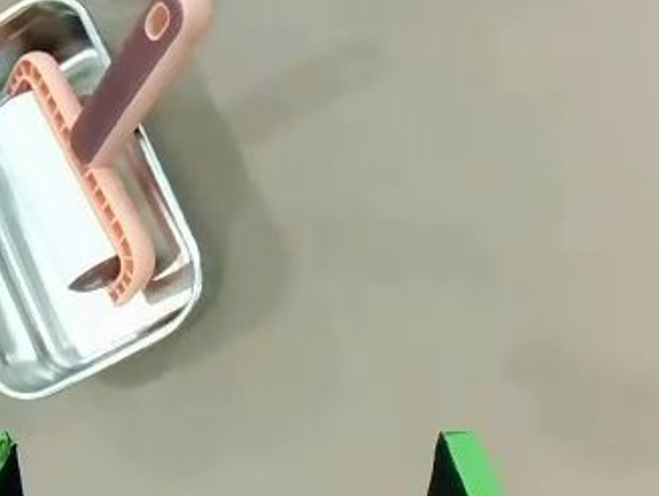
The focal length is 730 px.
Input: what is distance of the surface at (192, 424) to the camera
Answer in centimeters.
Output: Roughly 37 centimeters from the viewpoint.
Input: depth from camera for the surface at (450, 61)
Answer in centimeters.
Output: I'd say 36 centimeters.
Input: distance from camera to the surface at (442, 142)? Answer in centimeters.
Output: The depth is 36 centimeters.
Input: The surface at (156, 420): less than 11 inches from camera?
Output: Nope.
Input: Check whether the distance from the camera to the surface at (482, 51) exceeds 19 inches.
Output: Nope.
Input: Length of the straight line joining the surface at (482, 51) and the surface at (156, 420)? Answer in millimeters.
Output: Roughly 254 millimeters in a straight line.
